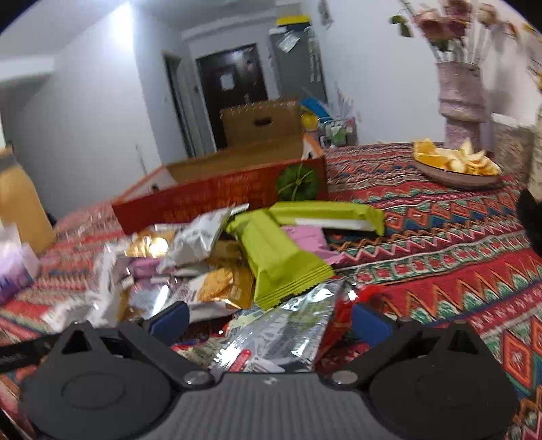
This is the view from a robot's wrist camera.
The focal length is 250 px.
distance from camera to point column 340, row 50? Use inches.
60.3 in.

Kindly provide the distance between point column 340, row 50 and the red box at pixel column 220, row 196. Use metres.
2.021 m.

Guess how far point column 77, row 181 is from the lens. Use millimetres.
2619 mm.

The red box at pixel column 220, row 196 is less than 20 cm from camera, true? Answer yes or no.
No.

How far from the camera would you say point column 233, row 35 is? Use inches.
132.7 in.

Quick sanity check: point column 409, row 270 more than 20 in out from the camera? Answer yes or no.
No.

